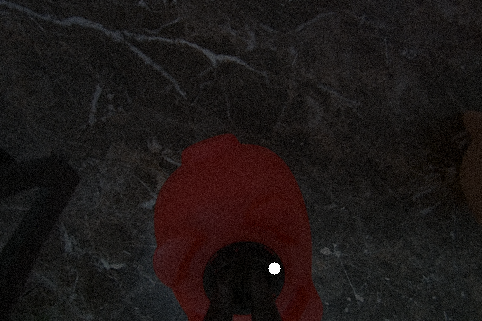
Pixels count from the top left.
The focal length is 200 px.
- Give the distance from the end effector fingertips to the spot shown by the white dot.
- 1.8 centimetres
